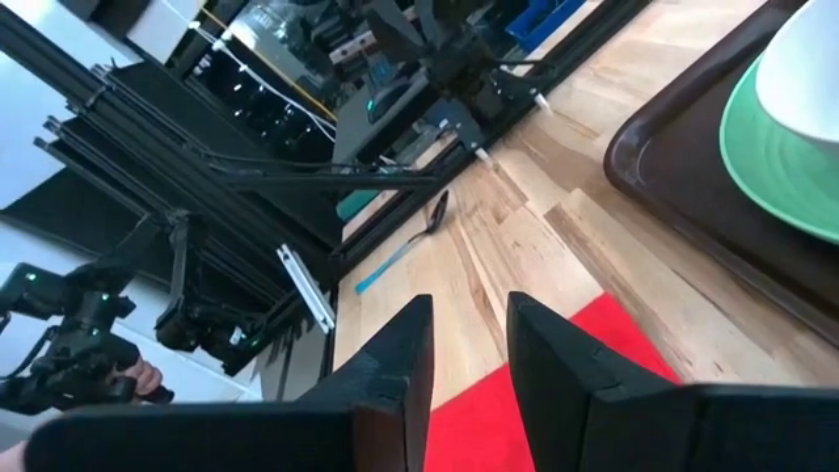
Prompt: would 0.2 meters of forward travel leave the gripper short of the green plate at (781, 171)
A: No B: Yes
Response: A

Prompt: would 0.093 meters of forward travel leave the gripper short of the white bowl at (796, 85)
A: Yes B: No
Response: A

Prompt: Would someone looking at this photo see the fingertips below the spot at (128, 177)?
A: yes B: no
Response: A

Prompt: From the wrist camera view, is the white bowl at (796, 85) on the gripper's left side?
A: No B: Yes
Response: A

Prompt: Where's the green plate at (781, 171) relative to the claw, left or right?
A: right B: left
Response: A

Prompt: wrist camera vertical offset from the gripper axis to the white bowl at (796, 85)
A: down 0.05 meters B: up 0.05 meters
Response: B

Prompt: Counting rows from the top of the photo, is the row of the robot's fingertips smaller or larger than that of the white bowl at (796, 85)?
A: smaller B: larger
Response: B

